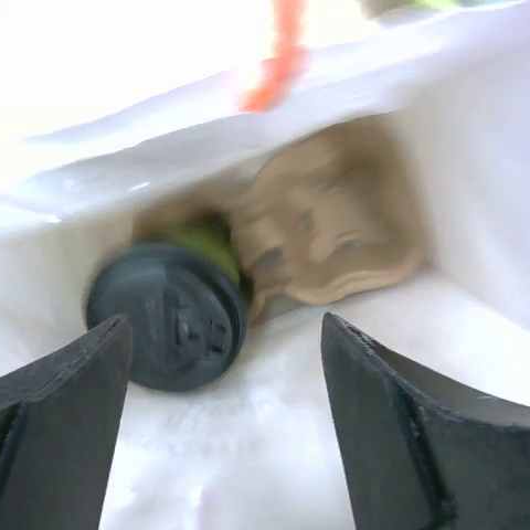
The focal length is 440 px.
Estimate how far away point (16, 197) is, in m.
0.13
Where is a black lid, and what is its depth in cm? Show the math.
Position in the image: (182, 306)
Edges: (121, 255), (218, 376)
Span in the image = sqrt((218 - 121)**2 + (376 - 255)**2) = 155 px
Real span ~ 8.2 cm
Depth = focal length * real span / span in the image = 440 * 8.2 / 155 = 23.3 cm
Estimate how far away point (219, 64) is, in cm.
10.8
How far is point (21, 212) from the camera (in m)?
0.13
